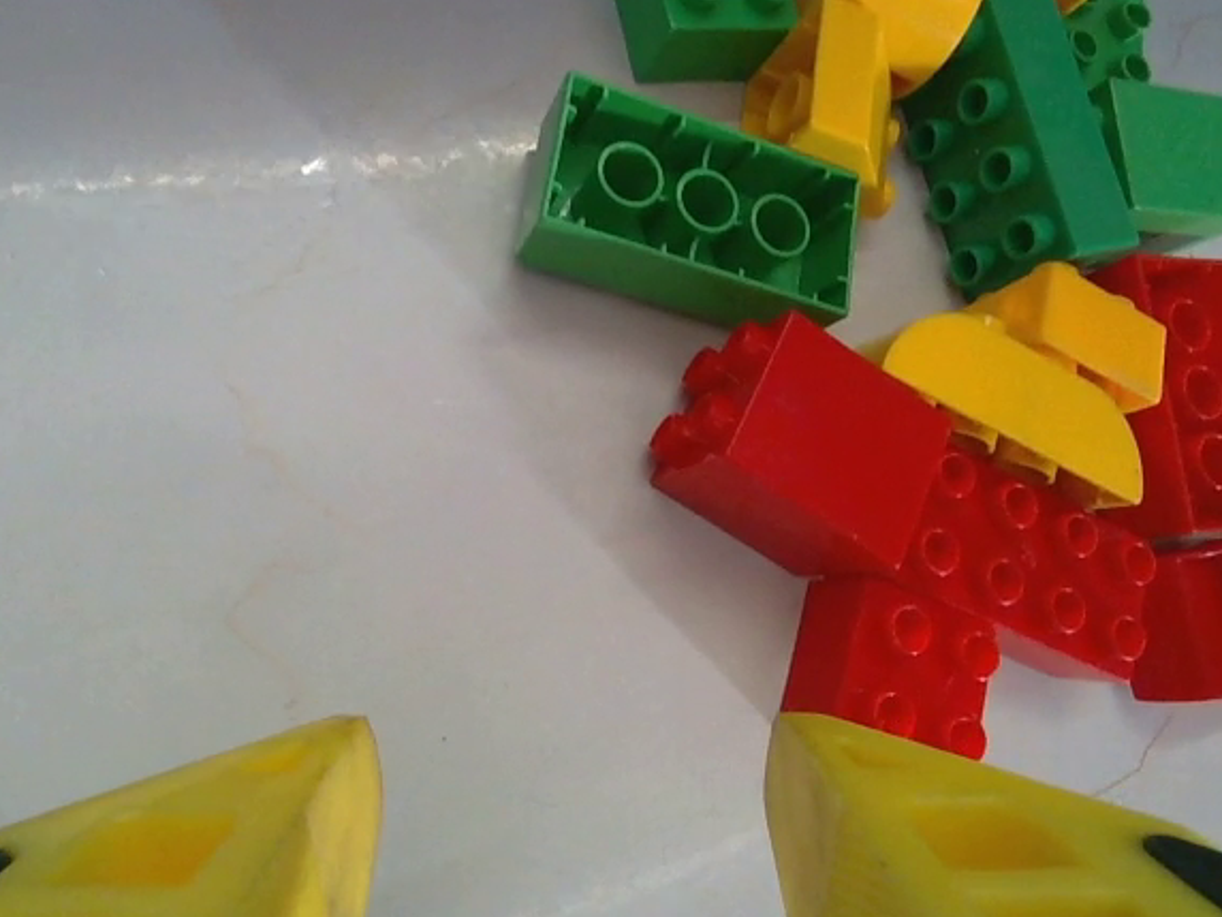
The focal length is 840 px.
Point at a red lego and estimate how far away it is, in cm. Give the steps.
Pixel: (1191, 430)
Edge pixels: (1164, 257), (1186, 534)
Size in pixels = sqrt((1186 - 1164)^2 + (534 - 257)^2) = 278 px
Physical size ≈ 6.5 cm
Distance = focal length * physical size / size in pixels = 840 * 6.5 / 278 = 19.6 cm
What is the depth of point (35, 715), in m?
0.130
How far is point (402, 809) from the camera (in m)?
0.144
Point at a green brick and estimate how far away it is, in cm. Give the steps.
Pixel: (669, 210)
Edge pixels: (667, 306), (721, 126)
Size in pixels = sqrt((721 - 667)^2 + (306 - 126)^2) = 188 px
Physical size ≈ 3.6 cm
Distance = focal length * physical size / size in pixels = 840 * 3.6 / 188 = 16.1 cm
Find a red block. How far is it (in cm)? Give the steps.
Pixel: (802, 447)
Edge pixels: (684, 374), (916, 519)
Size in pixels = sqrt((916 - 684)^2 + (519 - 374)^2) = 274 px
Physical size ≈ 5.1 cm
Distance = focal length * physical size / size in pixels = 840 * 5.1 / 274 = 15.6 cm
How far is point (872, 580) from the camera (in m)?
0.158
